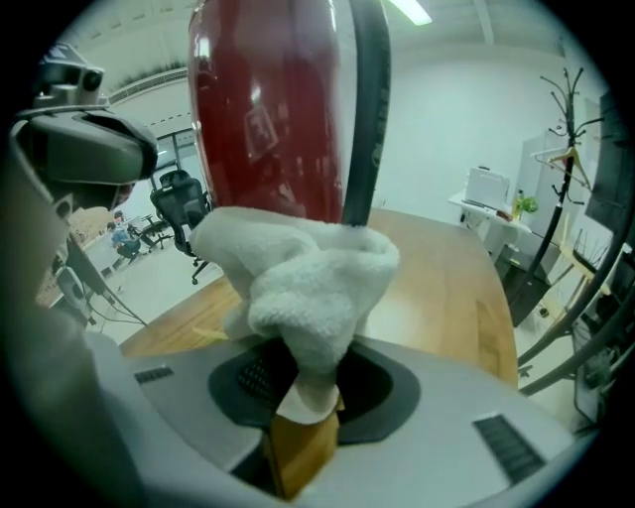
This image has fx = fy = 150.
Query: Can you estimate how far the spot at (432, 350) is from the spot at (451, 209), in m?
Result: Approximately 2.285 m
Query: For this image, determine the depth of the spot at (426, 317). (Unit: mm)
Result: Approximately 215 mm
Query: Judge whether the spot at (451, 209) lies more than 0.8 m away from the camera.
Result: Yes
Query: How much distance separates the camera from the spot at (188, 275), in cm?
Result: Approximately 170.1 cm
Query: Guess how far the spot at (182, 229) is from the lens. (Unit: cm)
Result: Approximately 109.7 cm
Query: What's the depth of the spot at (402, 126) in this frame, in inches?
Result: Approximately 63.6 in
